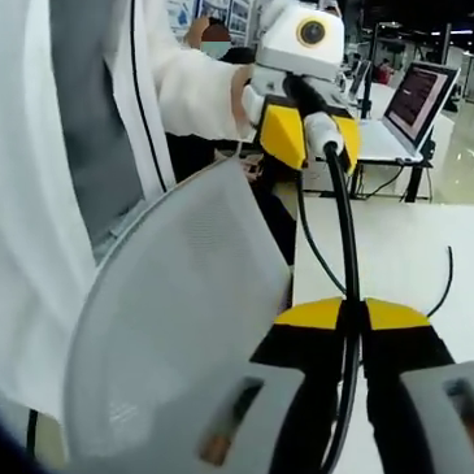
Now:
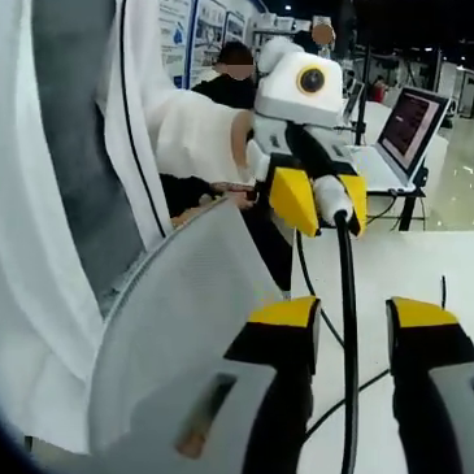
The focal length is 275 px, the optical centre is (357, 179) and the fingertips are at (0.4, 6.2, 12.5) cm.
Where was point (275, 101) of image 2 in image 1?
[275, 52]
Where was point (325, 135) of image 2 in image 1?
[324, 86]
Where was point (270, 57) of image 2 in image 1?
[272, 12]
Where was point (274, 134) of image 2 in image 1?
[272, 82]
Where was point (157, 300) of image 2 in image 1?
[154, 253]
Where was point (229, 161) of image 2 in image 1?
[228, 116]
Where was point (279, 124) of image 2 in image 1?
[278, 73]
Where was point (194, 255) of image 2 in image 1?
[195, 213]
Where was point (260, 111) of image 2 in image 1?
[260, 61]
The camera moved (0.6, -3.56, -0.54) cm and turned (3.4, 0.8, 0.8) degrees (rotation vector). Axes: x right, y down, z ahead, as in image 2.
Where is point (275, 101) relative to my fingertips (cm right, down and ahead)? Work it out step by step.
In image 1: (275, 52)
Lens distortion: too large to triangulate
Depth by eye ≈ 22.3 cm
Right of the camera ≈ -7.0 cm
Down from the camera ≈ -6.7 cm
From the fingertips = (right, down, depth) - fingertips = (-7.0, -6.7, 22.3) - (0.4, 6.2, 12.5) = (-7.4, -12.9, 9.8) cm
Between the fingers? no
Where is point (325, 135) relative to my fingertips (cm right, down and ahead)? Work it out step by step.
In image 1: (324, 86)
Lens distortion: too large to triangulate
Depth by eye ≈ 24.8 cm
Right of the camera = (x - centre x) * depth / focal length = (325 - 357) * 24.8 / 275 = -2.9 cm
Down from the camera = (y - centre y) * depth / focal length = (135 - 179) * 24.8 / 275 = -4.0 cm
From the fingertips = (right, down, depth) - fingertips = (-2.9, -4.0, 24.8) - (0.4, 6.2, 12.5) = (-3.3, -10.2, 12.3) cm
Between the fingers? no
